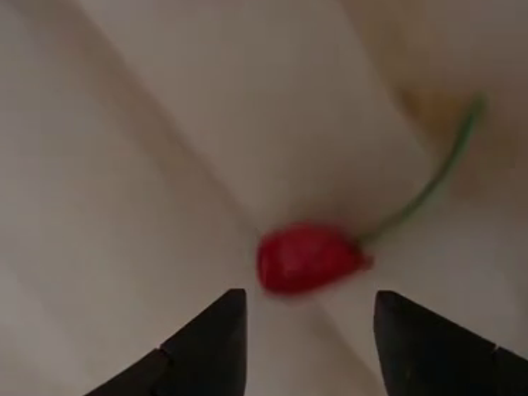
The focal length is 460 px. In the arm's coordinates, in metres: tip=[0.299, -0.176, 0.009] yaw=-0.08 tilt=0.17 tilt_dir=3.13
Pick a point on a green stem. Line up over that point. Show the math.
Green stem: pixel (368, 238)
Where the gripper would land: (314, 300)
Error right in the image ≈ 0.014 m
Error up in the image ≈ 0.012 m
Image right, in the arm's axes = (cos(yaw), sin(yaw)) = (cos(-0.08), sin(-0.08)) = (0.997, -0.080)
Image up, in the arm's axes = (-sin(yaw), cos(yaw)) = (0.080, 0.997)
Move = error right × image right + error up × image up = 0.014 × (0.997, -0.080) + 0.012 × (0.080, 0.997) = (0.015, 0.011) m
New position = tip + move = (0.299, -0.176) + (0.015, 0.011) = (0.314, -0.165) m
Length of the move = √(0.015² + 0.011²) = 0.019 m
Already lined up (within 0.02 m)? 0.019 < 0.02, so yes
